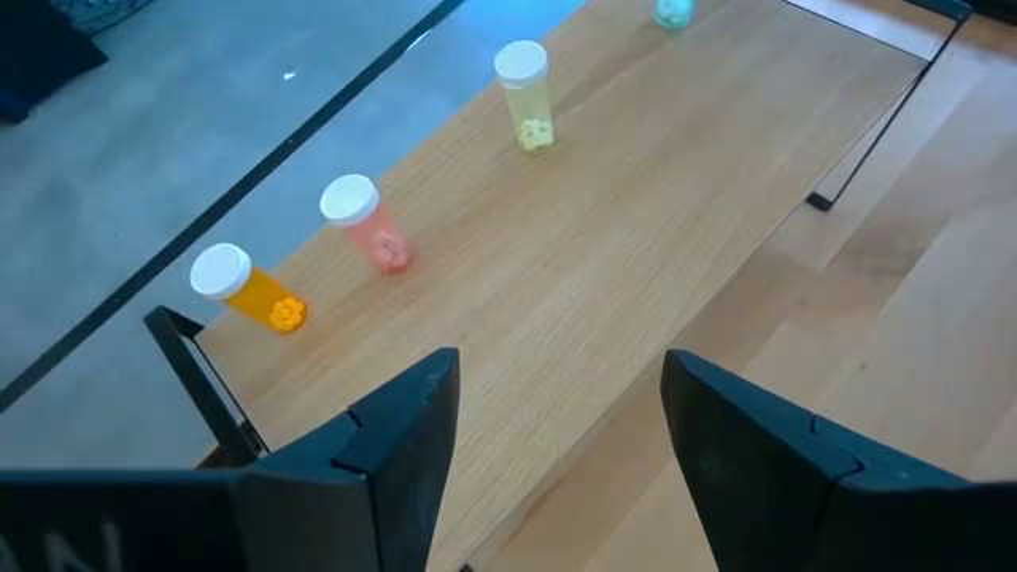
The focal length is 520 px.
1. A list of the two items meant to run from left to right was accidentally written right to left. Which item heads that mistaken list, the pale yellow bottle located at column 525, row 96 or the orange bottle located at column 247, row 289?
The pale yellow bottle
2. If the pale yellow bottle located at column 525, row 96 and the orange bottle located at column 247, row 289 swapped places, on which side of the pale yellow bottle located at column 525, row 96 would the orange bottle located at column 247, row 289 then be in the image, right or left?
Right
